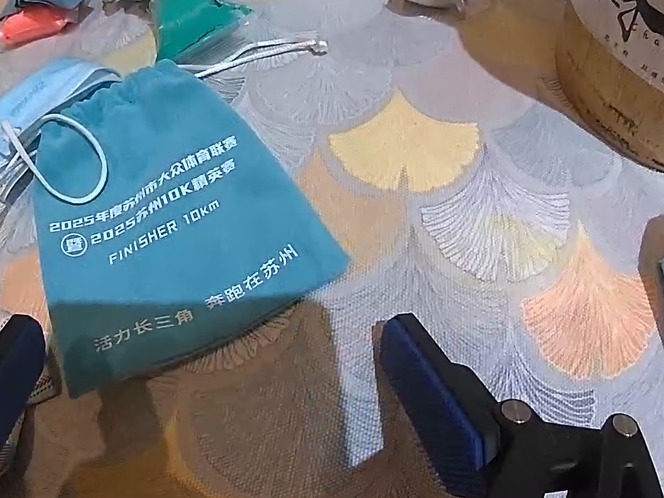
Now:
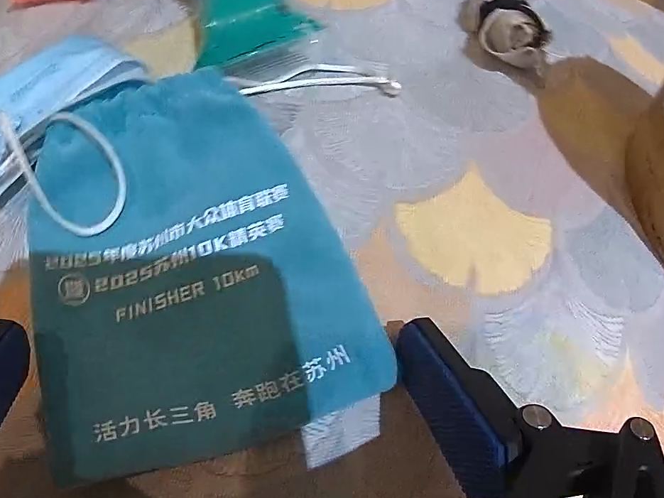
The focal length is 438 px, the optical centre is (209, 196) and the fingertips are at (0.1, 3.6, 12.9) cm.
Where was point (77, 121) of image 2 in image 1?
[63, 118]
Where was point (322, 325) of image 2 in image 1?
[274, 234]
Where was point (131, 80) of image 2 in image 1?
[104, 82]
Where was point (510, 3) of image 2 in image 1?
out of view
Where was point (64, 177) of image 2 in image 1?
[59, 163]
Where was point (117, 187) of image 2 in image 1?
[101, 163]
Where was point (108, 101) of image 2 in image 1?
[87, 100]
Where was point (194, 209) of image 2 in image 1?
[162, 167]
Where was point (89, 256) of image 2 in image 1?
[84, 219]
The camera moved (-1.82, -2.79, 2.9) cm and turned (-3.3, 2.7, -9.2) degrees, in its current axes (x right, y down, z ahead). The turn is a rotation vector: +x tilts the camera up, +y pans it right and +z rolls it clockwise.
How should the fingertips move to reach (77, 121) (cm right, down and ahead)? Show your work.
Same point in image 1: (63, 118)
Lens distortion: small
With the camera's turn undone = (63, 118) rotated by (3.3, -2.7, 9.2) degrees = (55, 65)
Shift in y = 65 - 121 = -56 px
Pixels from centre = 65 - 196 = -131 px
Depth = (focal length * move down - pixels from centre * move ahead) / shift = (438 * (-2.79) - (-131) * 2.9) / (-56) = (-1222.02 - (-379.9)) / (-56) = -842.12 / (-56) = 15.0 cm
Right of the camera ≈ -4.8 cm
Down from the camera ≈ -2.7 cm
Offset = (right, down, depth) - fingertips = (-4.8, -2.7, 15.0) - (0.1, 3.6, 12.9) = (-4.9, -6.3, 2.1) cm
Between the fingers? no
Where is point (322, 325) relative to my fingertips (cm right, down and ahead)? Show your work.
Same point in image 1: (274, 234)
Lens distortion: small
With the camera's turn undone = (274, 234) rotated by (3.3, -2.7, 9.2) degrees = (248, 217)
Shift in y = 217 - 325 = -108 px
Pixels from centre = 217 - 196 = 21 px
Depth = (focal length * move down - pixels from centre * move ahead) / shift = (438 * (-2.79) - 21 * 2.9) / (-108) = (-1222.02 - 60.9) / (-108) = -1282.92 / (-108) = 11.9 cm
Right of the camera ≈ 3.2 cm
Down from the camera ≈ 3.7 cm
Offset = (right, down, depth) - fingertips = (3.2, 3.7, 11.9) - (0.1, 3.6, 12.9) = (3.1, 0.1, -1.0) cm
Between the fingers? maybe
